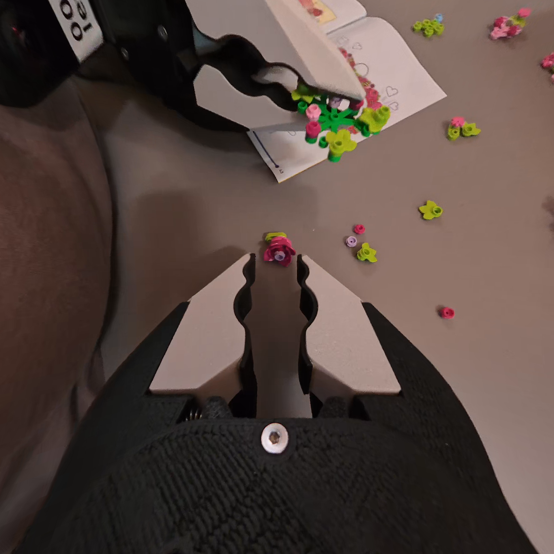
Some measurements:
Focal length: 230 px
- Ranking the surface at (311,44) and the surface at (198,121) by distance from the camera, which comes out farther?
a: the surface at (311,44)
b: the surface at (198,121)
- b: the surface at (198,121)
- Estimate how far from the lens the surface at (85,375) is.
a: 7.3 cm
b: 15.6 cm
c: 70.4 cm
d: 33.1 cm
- b: 15.6 cm
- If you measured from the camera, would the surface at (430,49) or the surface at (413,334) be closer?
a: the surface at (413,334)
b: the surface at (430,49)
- a: the surface at (413,334)
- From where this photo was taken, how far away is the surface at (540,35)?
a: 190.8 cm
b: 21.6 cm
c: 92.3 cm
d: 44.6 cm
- b: 21.6 cm
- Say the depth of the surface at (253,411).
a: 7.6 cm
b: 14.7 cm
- b: 14.7 cm
